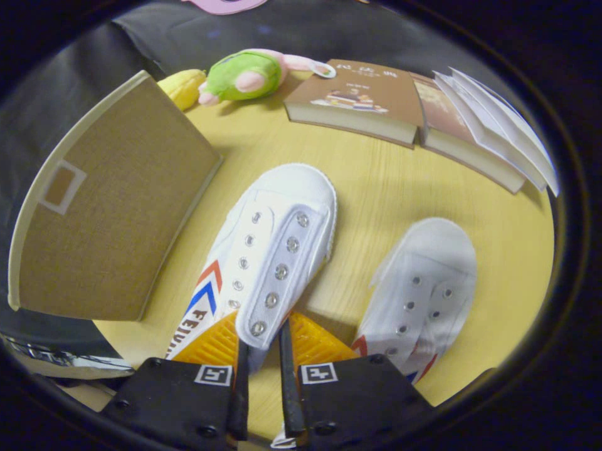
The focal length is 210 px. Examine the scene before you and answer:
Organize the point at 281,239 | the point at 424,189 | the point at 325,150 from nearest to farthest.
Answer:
1. the point at 281,239
2. the point at 424,189
3. the point at 325,150

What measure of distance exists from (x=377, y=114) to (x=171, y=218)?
0.270 meters

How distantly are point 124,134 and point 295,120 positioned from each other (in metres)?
0.210

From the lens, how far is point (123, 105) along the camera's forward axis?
9.0 cm

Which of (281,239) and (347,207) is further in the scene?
(347,207)

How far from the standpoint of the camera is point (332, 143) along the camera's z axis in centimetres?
22.6

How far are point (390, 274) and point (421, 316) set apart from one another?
4.0 cm

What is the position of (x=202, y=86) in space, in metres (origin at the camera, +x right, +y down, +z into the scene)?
(-0.180, -0.332, 0.287)

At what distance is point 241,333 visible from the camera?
9.2cm

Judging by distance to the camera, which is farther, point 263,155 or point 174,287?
point 263,155

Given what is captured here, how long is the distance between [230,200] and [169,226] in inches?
3.15

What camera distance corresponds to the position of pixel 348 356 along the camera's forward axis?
3.13 inches

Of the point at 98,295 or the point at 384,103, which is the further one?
the point at 384,103

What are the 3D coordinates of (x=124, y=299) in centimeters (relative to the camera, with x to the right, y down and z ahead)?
(-19.2, 9.4, 15.1)

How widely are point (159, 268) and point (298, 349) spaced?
204mm

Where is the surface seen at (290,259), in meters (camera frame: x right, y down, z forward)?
(-0.006, 0.022, 0.115)

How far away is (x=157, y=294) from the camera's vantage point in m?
0.191

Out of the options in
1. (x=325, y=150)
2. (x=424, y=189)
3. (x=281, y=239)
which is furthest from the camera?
(x=325, y=150)

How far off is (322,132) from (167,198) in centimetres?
20.4

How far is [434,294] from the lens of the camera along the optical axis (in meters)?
0.105

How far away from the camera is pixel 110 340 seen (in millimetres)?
172

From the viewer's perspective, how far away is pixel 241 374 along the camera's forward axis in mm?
63

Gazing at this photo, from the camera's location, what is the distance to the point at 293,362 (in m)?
0.074
